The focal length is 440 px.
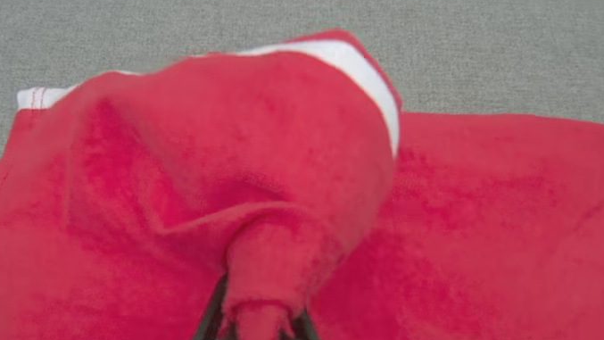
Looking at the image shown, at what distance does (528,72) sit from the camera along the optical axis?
24.9 cm

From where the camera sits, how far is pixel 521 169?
0.711 ft

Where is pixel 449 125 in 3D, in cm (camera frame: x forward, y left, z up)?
(22.8, -7.0, 2.1)

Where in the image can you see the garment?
[179,217]

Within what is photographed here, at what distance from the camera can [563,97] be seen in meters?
0.239

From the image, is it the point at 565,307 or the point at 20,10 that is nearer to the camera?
the point at 565,307

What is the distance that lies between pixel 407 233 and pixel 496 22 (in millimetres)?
144

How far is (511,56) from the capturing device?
25.5 centimetres

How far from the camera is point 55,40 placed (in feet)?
0.896

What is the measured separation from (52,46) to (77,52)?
17 millimetres

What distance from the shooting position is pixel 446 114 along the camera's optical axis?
0.234 meters

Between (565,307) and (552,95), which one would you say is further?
(552,95)

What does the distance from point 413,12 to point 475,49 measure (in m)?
0.044

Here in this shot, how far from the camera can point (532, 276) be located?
19.1cm

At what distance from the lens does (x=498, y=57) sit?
0.256 meters

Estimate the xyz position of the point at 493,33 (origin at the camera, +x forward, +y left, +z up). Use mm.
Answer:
(266, -103, 73)

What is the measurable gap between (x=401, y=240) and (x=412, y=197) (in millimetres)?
22
